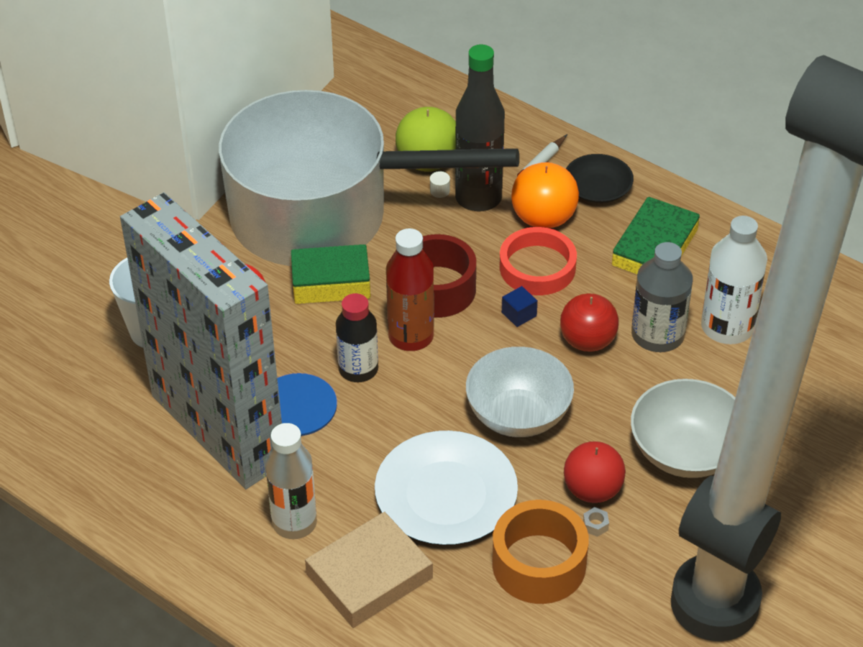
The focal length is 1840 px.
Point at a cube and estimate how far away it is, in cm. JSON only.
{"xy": [519, 306], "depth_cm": 216.9}
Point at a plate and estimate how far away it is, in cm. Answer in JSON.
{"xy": [446, 487], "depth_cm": 202.2}
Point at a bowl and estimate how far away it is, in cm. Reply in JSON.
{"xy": [682, 425], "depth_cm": 207.8}
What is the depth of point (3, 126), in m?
2.41
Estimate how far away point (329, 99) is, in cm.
230.7
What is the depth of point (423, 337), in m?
2.15
